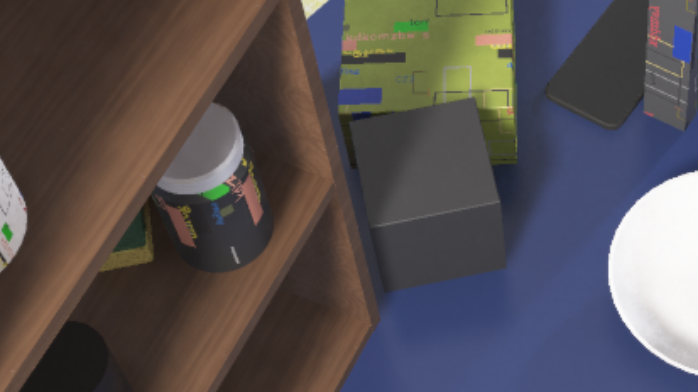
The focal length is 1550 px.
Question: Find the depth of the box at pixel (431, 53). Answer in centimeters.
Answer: ~119.8 centimetres

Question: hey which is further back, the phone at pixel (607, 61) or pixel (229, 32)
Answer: the phone at pixel (607, 61)

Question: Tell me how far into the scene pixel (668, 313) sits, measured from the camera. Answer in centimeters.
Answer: ~113.5 centimetres

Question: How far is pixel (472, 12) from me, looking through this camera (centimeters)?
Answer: ~121.3 centimetres

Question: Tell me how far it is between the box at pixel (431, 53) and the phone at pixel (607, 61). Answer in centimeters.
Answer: ~15.9 centimetres

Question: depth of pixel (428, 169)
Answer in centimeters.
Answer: ~111.8 centimetres

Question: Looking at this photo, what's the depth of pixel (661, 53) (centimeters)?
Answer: ~115.7 centimetres

